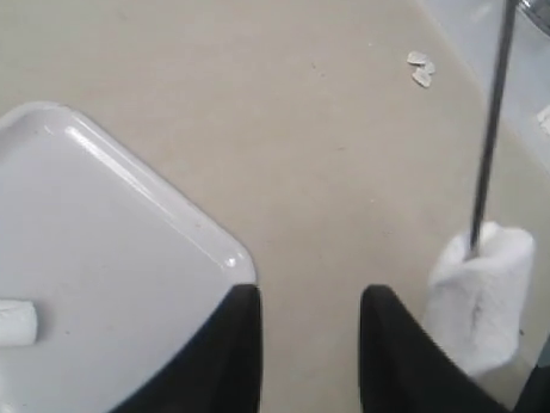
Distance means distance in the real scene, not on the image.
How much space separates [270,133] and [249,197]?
0.081 m

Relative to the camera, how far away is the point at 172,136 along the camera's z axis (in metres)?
0.459

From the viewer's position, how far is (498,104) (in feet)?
2.725

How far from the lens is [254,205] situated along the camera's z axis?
0.475 metres

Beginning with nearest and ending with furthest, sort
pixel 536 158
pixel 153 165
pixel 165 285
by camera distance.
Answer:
pixel 165 285, pixel 153 165, pixel 536 158

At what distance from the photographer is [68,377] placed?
1.090 ft

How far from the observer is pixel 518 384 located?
563mm

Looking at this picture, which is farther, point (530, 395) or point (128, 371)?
point (530, 395)

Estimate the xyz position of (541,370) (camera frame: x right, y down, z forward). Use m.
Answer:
(0.262, 0.161, 0.580)

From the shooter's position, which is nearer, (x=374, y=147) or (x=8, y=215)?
(x=8, y=215)

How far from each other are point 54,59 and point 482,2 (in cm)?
84.2

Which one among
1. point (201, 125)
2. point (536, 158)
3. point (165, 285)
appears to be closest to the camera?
point (165, 285)

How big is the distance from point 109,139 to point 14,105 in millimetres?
61

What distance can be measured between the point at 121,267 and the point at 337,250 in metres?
0.195

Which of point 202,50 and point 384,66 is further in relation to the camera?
point 384,66

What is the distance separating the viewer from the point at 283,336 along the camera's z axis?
43.0cm

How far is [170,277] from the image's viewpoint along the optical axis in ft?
1.302

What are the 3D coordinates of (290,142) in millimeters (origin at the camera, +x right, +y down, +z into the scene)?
(14, -59, 538)

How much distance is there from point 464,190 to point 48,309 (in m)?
0.490

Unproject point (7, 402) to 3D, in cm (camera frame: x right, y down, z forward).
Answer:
(-13.3, 9.7, 31.1)

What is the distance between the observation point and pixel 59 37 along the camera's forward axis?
442 mm

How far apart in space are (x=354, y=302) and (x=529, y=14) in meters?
0.911

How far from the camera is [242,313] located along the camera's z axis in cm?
10.2
